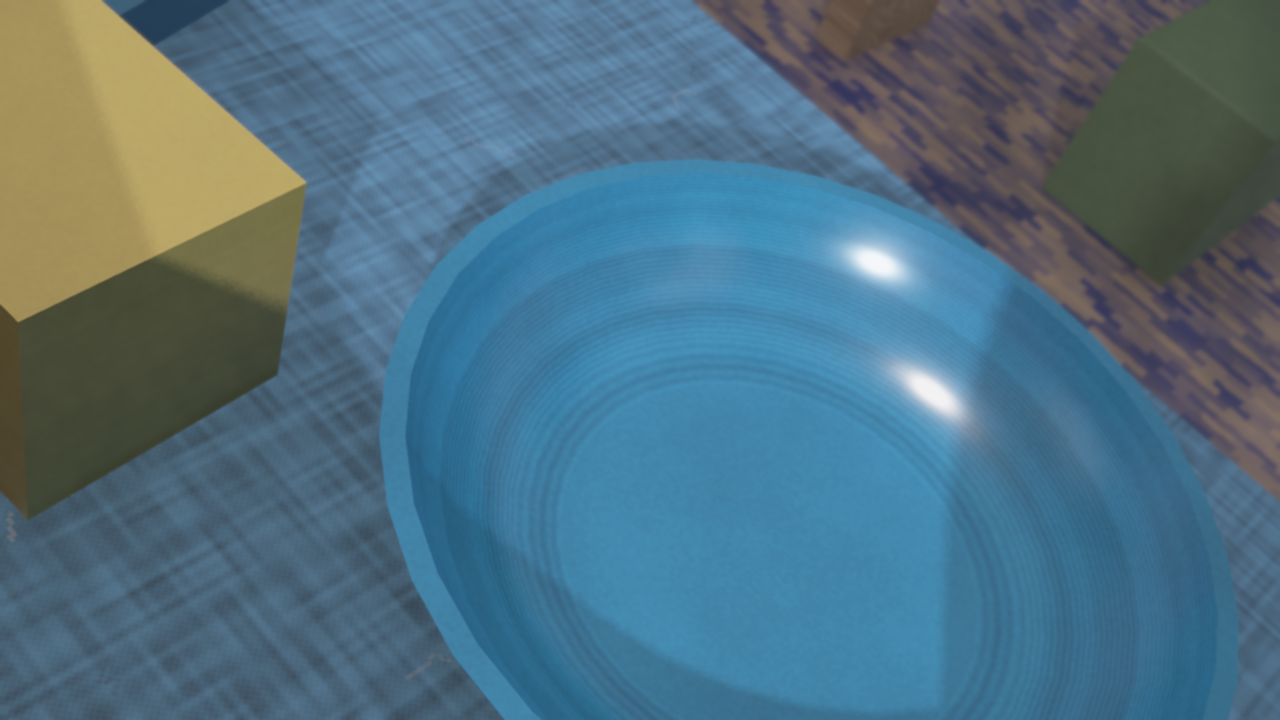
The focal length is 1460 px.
Tell me if the bowl @ x=787, y=469 is farther away than the surface at x=243, y=692.
(A) Yes
(B) No
A

I need to know if the surface at x=572, y=323 is closer than 0.15 m to the camera.
(A) No
(B) Yes
A

How much distance separates the camera from the surface at x=391, y=534?
(A) 0.189 m
(B) 0.327 m
A

What is the distance between the camera and the surface at x=1045, y=394?
(A) 0.217 m
(B) 0.411 m
A

